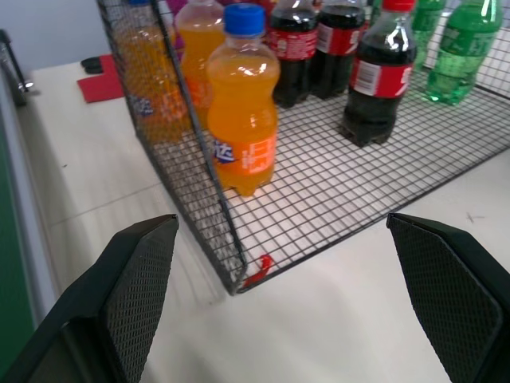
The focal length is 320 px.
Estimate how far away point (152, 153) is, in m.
0.323
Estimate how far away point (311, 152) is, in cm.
35.0
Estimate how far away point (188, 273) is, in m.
0.240
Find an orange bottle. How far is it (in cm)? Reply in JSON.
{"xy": [241, 100], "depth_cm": 23.6}
